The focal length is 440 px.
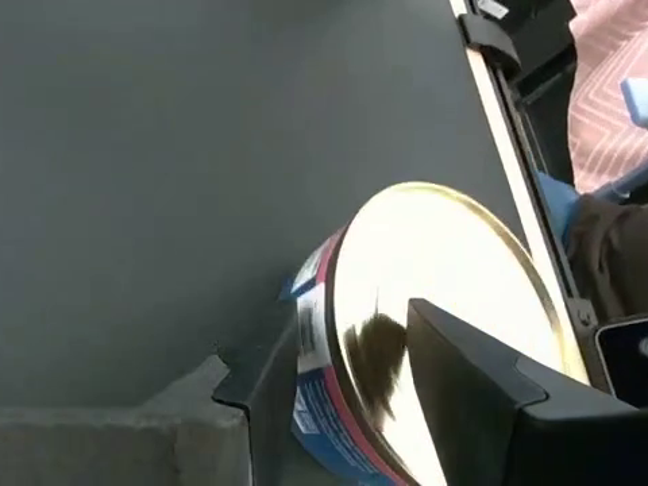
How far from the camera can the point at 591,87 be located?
72.85 inches

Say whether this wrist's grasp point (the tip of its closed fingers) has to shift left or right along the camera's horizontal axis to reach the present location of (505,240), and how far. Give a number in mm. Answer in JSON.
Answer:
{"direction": "right", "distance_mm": 50}

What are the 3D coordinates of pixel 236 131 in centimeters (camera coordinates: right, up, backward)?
(-3.2, 4.0, -15.8)

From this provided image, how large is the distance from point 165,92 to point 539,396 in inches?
5.54

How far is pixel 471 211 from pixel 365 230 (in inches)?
1.70

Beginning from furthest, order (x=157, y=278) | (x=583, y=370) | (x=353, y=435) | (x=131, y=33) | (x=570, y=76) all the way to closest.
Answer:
(x=570, y=76)
(x=583, y=370)
(x=131, y=33)
(x=157, y=278)
(x=353, y=435)

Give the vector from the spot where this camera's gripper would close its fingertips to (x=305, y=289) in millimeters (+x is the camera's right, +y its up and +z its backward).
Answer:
(-11, 8, -4)

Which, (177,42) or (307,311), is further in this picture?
(177,42)

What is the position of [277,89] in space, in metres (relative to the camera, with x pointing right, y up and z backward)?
(-0.019, 0.062, -0.177)

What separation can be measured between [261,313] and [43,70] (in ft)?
0.32

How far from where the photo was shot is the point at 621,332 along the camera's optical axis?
205 mm

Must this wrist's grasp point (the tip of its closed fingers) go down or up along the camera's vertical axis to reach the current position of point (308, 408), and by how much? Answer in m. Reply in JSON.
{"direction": "down", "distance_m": 0.022}

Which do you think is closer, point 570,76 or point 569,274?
point 569,274

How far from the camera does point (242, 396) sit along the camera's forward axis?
6.1 cm

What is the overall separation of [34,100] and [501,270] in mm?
146

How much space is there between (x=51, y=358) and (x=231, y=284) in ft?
0.17

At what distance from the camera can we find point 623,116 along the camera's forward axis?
5.679 feet

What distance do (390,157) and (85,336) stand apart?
14.3 centimetres

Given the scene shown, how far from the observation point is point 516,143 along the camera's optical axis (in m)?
0.27

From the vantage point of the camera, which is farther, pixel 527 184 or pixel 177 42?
pixel 527 184

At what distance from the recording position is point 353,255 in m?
0.11

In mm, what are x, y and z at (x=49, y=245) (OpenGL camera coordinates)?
(-71, -1, -110)

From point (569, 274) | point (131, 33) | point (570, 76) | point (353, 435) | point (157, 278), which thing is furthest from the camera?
point (570, 76)

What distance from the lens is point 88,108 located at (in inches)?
5.13

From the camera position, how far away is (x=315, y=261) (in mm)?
119

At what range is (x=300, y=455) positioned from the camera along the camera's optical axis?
12.4cm

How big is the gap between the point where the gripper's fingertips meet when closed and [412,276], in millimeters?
21
